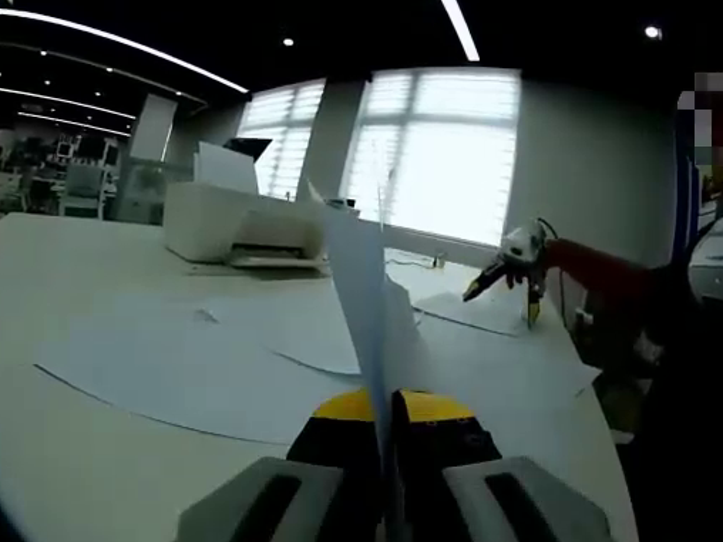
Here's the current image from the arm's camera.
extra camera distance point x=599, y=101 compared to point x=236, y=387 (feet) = 5.2
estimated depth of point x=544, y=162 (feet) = 7.1
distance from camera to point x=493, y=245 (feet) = 8.0
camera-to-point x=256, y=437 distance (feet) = 0.5
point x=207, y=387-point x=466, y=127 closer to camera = point x=207, y=387
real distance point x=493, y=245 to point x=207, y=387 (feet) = 8.5
